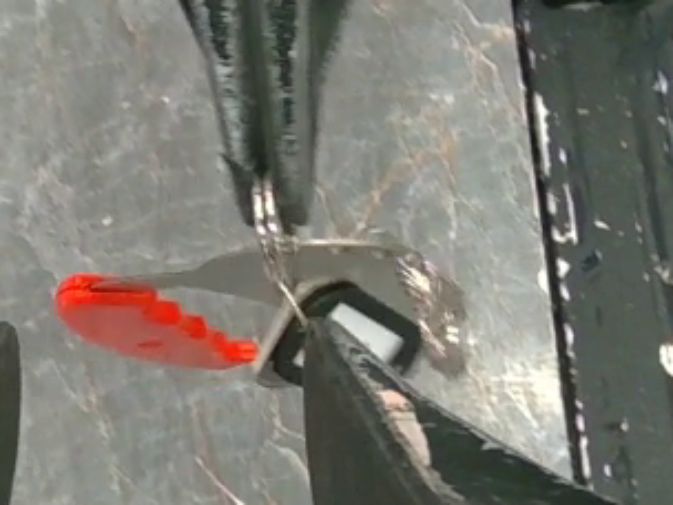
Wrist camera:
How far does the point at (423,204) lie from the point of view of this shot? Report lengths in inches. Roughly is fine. 20 inches.
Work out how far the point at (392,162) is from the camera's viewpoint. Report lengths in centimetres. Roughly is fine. 51 centimetres.
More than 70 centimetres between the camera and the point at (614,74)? Nope.
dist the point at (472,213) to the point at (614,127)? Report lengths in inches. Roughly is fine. 3 inches.
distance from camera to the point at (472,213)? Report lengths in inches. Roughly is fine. 20 inches.
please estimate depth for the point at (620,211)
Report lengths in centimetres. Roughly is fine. 49 centimetres.
